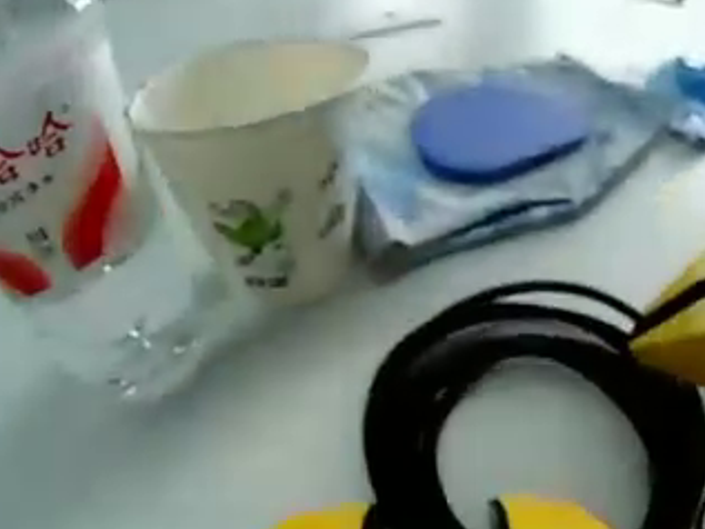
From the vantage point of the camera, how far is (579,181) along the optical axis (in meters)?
0.21

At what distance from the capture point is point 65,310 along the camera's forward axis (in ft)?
0.36

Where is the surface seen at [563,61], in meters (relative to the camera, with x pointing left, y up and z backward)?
(-0.143, 0.147, -0.287)

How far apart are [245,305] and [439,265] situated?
7.8cm

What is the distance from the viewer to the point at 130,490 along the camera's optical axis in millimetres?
130

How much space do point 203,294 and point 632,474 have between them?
0.560ft

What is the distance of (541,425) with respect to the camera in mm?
135

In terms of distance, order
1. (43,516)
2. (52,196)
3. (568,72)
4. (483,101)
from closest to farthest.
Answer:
(52,196) < (43,516) < (483,101) < (568,72)

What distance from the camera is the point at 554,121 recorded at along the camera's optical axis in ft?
0.79

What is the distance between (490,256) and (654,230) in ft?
0.30

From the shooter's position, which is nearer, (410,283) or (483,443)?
(483,443)

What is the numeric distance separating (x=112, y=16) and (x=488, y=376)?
704 mm

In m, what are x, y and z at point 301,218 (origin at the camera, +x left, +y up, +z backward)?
(0.016, 0.014, -0.143)

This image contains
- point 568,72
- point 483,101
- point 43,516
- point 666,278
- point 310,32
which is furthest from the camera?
point 310,32

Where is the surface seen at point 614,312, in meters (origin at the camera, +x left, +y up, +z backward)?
(-0.101, -0.017, -0.162)

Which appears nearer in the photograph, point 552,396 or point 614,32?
point 552,396

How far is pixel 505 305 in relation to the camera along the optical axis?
16.0 centimetres

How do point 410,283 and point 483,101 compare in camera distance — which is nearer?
point 410,283

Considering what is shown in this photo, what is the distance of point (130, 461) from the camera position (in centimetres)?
13.7

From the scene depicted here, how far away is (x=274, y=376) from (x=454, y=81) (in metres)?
0.21

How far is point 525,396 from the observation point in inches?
5.64

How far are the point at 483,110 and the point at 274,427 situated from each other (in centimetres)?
19.4

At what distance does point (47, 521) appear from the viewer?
0.398 feet
